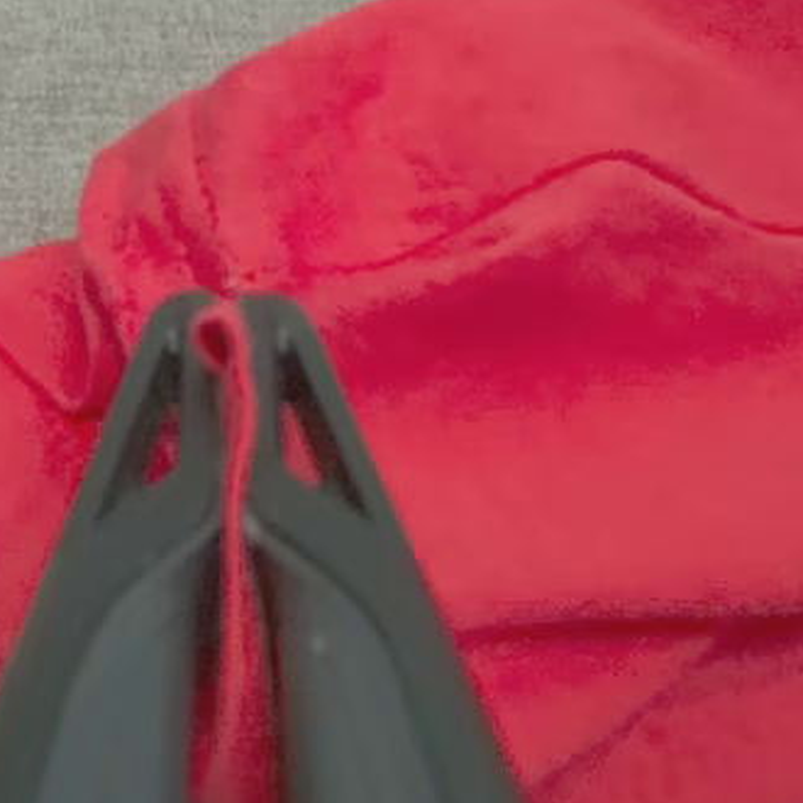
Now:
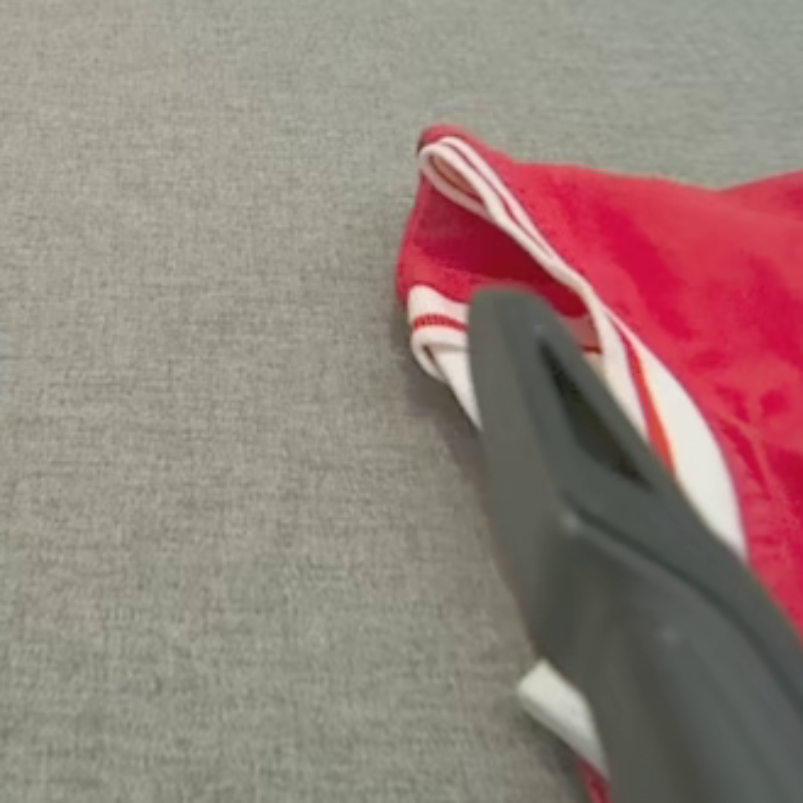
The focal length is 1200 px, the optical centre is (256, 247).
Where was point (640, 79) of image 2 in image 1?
out of view
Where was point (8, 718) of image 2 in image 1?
out of view
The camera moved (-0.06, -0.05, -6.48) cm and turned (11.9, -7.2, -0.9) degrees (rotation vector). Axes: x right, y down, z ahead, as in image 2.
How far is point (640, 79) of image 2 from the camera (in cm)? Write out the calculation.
In image 1: out of view, so can't triangulate
Depth ≈ 32.5 cm
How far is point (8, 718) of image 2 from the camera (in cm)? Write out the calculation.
In image 1: out of view, so can't triangulate
Depth ≈ 17.6 cm
